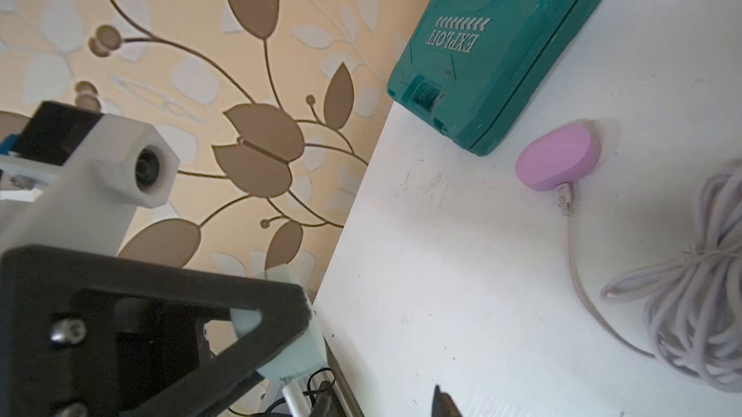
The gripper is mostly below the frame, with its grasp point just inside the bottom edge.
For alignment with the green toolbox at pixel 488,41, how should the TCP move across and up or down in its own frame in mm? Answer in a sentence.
The planar move that aligns the end effector with the green toolbox at pixel 488,41 is 106 millimetres to the right and 129 millimetres up.

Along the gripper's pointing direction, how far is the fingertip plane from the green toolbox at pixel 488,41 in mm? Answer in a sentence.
The gripper's remaining advance to be level with the green toolbox at pixel 488,41 is 280 millimetres.

